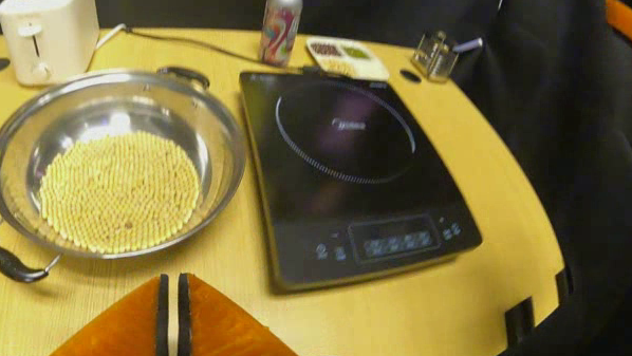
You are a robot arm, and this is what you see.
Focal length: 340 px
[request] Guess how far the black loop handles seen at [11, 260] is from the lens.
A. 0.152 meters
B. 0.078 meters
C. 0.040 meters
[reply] A. 0.152 meters
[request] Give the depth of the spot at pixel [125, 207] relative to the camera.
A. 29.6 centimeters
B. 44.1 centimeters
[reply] A. 29.6 centimeters
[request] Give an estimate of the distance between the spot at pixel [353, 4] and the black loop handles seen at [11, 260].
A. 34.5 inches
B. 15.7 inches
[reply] A. 34.5 inches
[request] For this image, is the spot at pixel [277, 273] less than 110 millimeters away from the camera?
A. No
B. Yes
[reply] A. No
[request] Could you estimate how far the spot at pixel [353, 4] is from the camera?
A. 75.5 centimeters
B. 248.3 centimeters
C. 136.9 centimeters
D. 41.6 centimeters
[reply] A. 75.5 centimeters
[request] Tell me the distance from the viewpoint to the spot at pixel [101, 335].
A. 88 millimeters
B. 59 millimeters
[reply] A. 88 millimeters
